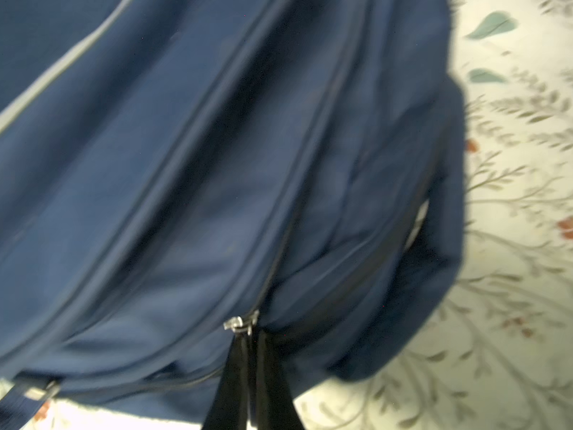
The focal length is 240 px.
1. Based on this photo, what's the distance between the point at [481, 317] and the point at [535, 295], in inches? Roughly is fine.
About 1in apart.
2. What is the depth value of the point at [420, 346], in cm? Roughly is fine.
About 14cm.
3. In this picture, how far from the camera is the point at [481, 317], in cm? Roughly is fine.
I'd say 15cm.
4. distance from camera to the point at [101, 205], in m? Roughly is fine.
The camera is 0.06m from the point at [101, 205].
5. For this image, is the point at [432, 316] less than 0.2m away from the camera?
yep
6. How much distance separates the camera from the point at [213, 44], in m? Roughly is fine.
About 0.06m.
